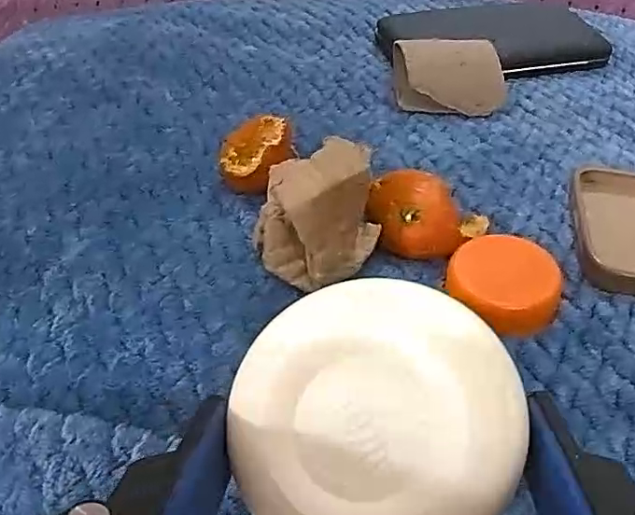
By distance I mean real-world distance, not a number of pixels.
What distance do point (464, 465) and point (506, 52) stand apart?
1.007 feet

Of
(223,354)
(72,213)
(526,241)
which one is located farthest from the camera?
(72,213)

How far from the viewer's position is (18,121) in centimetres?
30.8

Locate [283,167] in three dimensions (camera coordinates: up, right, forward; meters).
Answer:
(0.029, -0.011, 0.182)

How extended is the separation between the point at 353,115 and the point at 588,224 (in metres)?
0.141

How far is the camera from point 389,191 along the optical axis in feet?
0.688

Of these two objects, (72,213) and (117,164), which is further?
(117,164)

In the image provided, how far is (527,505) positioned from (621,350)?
0.229ft

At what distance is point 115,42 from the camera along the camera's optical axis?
391 mm

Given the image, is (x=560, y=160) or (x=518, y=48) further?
(x=518, y=48)

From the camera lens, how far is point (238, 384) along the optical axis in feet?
0.376

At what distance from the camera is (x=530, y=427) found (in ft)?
0.330

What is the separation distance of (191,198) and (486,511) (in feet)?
0.613

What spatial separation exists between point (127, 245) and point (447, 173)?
14.2cm

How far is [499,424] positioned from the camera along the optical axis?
99 millimetres

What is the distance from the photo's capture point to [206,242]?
22.2 centimetres

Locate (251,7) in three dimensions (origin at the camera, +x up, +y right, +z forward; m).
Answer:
(0.196, -0.055, 0.424)

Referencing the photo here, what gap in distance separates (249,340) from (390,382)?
8.4cm

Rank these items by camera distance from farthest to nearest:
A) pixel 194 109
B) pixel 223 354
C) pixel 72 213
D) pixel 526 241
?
pixel 194 109, pixel 72 213, pixel 526 241, pixel 223 354

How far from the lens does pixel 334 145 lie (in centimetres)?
18.4

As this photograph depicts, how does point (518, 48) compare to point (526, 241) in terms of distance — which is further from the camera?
point (518, 48)

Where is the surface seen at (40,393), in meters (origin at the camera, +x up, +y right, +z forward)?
(-0.042, -0.088, 0.163)

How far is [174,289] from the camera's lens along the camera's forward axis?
0.656ft
